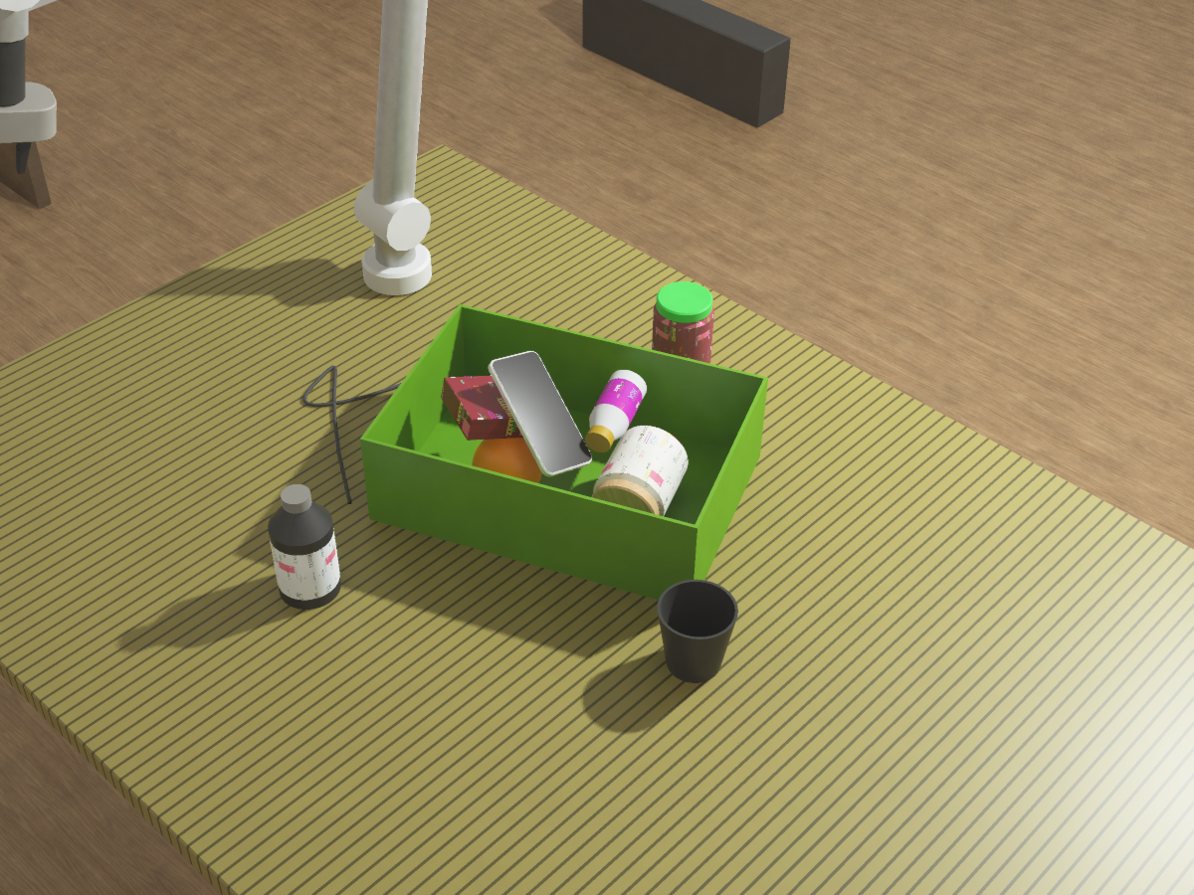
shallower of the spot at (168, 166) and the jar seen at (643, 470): jar seen at (643, 470)
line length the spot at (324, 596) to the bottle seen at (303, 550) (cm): 8
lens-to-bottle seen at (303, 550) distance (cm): 164
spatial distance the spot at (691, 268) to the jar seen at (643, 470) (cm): 200
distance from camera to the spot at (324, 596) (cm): 169
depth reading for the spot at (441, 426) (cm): 191
